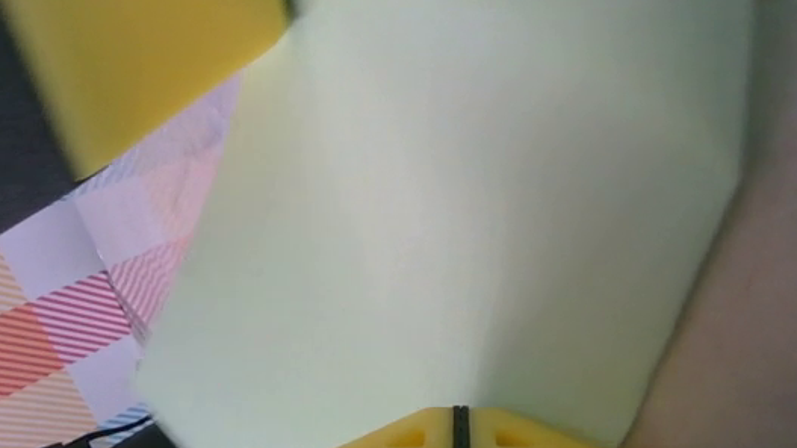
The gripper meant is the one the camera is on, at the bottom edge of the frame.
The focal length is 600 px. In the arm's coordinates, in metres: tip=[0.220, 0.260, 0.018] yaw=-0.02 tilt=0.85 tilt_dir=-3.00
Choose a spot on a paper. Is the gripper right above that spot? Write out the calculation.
Paper: pixel (492, 153)
Spot straight below the gripper: (491, 416)
Offset right in the picture: about -0.003 m
Offset up in the picture: about 0.046 m
Picture right, in the arm's axes = (cos(yaw), sin(yaw)) = (cos(-0.02), sin(-0.02)) = (1.000, -0.020)
Picture up, in the arm's axes = (-sin(yaw), cos(yaw)) = (0.020, 1.000)
Move = offset right * picture right + offset up * picture up = -0.003 * (1.000, -0.020) + 0.046 * (0.020, 1.000) = (-0.002, 0.046) m
Goal = tip + move = (0.220, 0.260) + (-0.002, 0.046) = (0.218, 0.306) m
Distance to move = sqrt((-0.002)^2 + 0.046^2) = 0.046 m
Lined up (within 0.02 m)? 0.046 >= 0.02, so no
